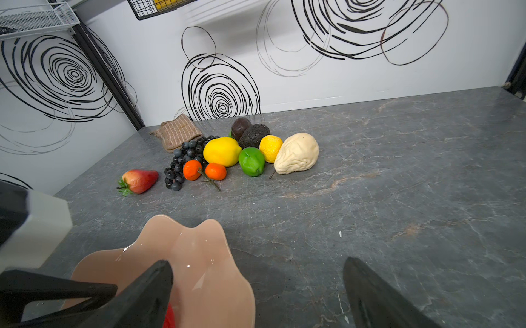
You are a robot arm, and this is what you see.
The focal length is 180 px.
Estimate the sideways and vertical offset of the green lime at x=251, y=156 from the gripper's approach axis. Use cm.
0.8 cm left, then 6.4 cm down
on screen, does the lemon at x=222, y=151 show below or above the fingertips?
Above
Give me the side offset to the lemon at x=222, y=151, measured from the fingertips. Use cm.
7.1 cm left
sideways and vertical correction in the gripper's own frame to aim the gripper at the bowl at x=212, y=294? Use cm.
4.9 cm left, then 13.5 cm down
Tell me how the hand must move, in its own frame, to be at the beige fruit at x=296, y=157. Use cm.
7.4 cm right, then 5.1 cm down, then 23.1 cm forward
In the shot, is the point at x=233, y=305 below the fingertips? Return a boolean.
True
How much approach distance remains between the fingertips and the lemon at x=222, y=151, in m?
0.303 m
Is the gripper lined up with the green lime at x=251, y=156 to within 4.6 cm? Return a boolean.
False
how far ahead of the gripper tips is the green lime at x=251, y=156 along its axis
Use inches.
10.5 in
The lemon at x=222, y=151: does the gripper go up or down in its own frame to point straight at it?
Down
